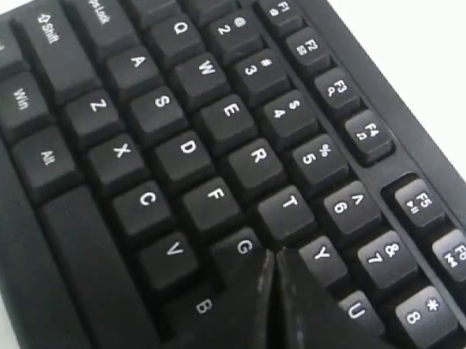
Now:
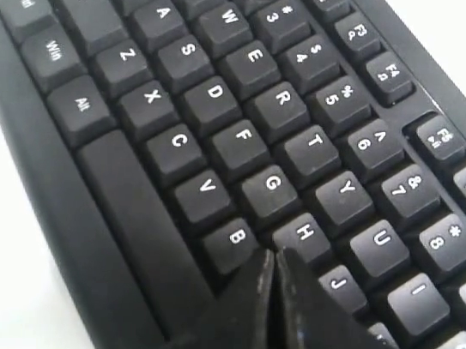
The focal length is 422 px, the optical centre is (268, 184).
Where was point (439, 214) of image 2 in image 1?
[417, 285]
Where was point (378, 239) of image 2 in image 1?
[351, 312]
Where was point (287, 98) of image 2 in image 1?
[263, 155]
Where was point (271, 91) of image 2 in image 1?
[246, 148]
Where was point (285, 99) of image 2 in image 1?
[260, 157]
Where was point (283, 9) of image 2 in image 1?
[262, 62]
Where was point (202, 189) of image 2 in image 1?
[168, 252]
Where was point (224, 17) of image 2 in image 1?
[201, 68]
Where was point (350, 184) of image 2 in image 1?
[325, 251]
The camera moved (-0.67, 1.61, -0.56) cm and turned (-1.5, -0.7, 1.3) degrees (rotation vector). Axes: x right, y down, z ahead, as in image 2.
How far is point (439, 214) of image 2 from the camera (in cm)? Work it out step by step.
Match in image 1: (417, 285)
Lens distortion: small
Corrected for the turn = (417, 285) rotated by (1.5, 0.7, -1.3) degrees = (424, 270)
Disparity in y = 270 - 214 = 56 px
Pixels from centre = 270 - 184 = 86 px
Depth = (focal length × move down - pixels from centre × move ahead) / disparity = (422 × 1.61 - 86 × (-0.56)) / 56 = (679.42 - (-48.16)) / 56 = 727.58 / 56 = 13.0 cm
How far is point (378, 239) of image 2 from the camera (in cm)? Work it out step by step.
Match in image 1: (351, 312)
Lens distortion: small
Corrected for the turn = (351, 312) rotated by (1.5, 0.7, -1.3) degrees = (358, 298)
Disparity in y = 298 - 239 = 59 px
Pixels from centre = 298 - 184 = 114 px
Depth = (focal length × move down - pixels from centre × move ahead) / disparity = (422 × 1.61 - 114 × (-0.56)) / 59 = (679.42 - (-63.84)) / 59 = 743.26 / 59 = 12.6 cm
